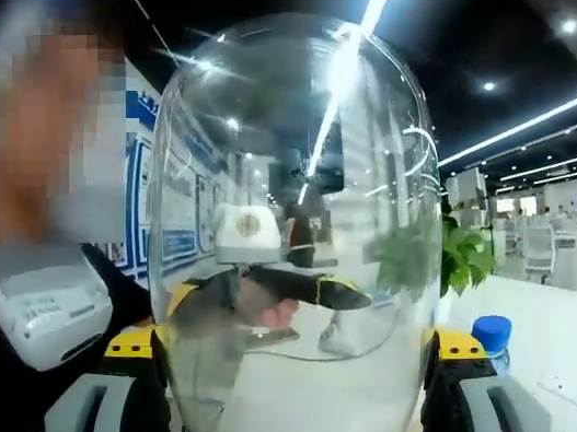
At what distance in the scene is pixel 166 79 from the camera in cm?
197.5

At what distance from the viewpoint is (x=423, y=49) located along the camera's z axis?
170.8 centimetres

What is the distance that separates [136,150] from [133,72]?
750mm

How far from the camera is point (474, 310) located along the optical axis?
1.812 feet

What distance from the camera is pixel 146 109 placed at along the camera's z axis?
1.738 m

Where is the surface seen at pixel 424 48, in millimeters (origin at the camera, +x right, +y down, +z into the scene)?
(1448, -1833, 1690)

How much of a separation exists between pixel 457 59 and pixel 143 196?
3.606 m

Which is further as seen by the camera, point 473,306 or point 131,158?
point 131,158

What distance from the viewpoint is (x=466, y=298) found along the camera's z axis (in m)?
0.675

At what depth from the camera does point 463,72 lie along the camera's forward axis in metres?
1.794

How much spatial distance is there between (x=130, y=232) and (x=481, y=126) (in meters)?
4.866

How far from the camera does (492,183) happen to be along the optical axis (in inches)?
149.16

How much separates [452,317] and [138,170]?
7.554 ft

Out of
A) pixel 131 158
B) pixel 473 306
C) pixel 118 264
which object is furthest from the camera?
pixel 131 158

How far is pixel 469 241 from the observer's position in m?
0.450

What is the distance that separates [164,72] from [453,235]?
2771mm

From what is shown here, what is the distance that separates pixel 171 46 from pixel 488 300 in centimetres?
298.3

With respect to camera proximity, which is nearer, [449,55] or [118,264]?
[118,264]

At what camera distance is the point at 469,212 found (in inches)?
125.59

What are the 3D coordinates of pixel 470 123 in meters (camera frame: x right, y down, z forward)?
(2.915, -1.523, 2.655)

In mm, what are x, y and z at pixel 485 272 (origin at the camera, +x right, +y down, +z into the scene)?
(524, 152, 437)

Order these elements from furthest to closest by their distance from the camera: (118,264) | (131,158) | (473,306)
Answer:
(131,158) > (118,264) > (473,306)

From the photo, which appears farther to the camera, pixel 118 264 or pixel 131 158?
pixel 131 158
